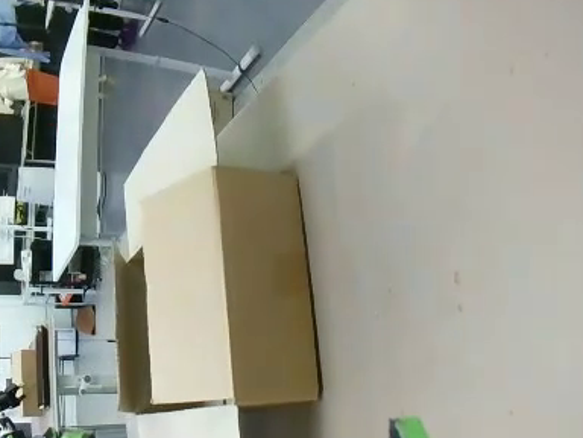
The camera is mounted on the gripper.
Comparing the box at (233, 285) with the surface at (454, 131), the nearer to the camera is the surface at (454, 131).
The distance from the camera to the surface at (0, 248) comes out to 184 inches.
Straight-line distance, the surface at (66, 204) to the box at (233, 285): 71 inches.
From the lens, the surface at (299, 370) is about 21 inches away.
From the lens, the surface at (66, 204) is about 83 inches away.
